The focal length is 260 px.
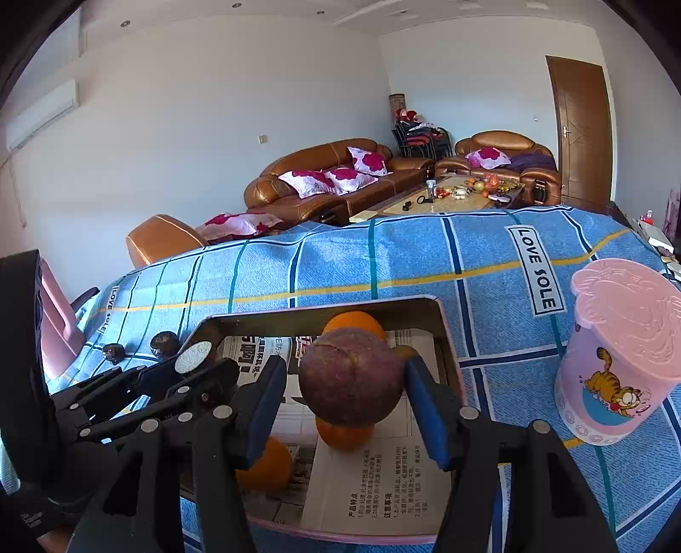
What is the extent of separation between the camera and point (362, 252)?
9.79 inches

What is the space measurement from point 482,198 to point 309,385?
1677mm

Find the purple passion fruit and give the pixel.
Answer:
(351, 377)

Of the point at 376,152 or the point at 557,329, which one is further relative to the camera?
the point at 376,152

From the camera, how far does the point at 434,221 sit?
9.59 inches

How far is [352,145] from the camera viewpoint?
109.68 inches

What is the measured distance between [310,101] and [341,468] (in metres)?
3.376

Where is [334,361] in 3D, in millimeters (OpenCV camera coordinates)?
(-3, 25, 94)

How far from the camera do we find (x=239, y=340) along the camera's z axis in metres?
0.228

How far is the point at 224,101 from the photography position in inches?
72.46

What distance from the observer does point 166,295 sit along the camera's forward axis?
0.308 metres

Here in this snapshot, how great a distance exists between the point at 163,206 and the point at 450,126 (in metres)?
3.843

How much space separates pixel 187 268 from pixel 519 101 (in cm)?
412.7

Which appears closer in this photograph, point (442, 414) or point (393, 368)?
point (442, 414)

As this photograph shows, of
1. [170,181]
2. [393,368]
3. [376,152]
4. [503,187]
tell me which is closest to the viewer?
[393,368]

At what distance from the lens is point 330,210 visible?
195.0cm

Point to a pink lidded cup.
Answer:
(622, 357)

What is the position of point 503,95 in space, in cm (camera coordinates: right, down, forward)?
(221.0, -272.4, 230.4)

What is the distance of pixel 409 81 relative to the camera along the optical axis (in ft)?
9.931

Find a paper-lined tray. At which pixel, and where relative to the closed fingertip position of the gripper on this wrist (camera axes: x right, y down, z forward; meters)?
[324, 311], offset (-0.016, -0.023, 0.067)
